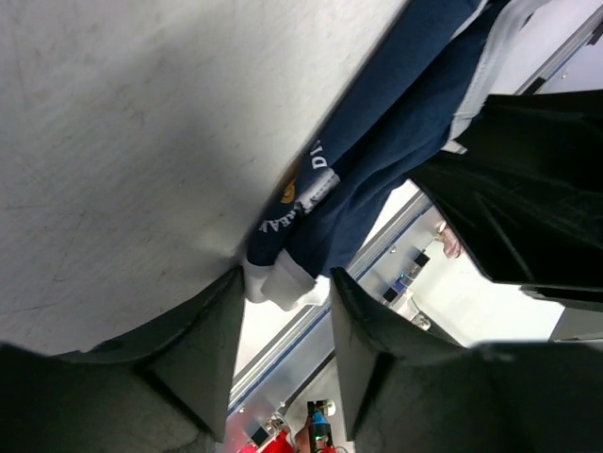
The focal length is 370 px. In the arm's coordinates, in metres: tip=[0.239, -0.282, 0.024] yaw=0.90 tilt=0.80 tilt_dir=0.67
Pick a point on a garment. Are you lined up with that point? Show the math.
Garment: at (377, 142)
Where the gripper would land if lowered straight down: (287, 273)
Offset right in the picture ≈ 0.046 m
Offset up in the picture ≈ 0.040 m
Picture right, in the arm's axes = (cos(yaw), sin(yaw)) = (cos(0.90), sin(0.90)) = (0.622, 0.783)
Picture up, in the arm's axes = (-sin(yaw), cos(yaw)) = (-0.783, 0.622)
Move = offset right · picture right + offset up · picture up = 0.046 · (0.622, 0.783) + 0.040 · (-0.783, 0.622) = (-0.003, 0.061) m
Target = tip + move = (0.239, -0.282) + (-0.003, 0.061) = (0.236, -0.221) m
Distance to move = √((-0.003)² + 0.061²) = 0.061 m
Lined up (within 0.02 m)? 0.061 ≥ 0.02, so no
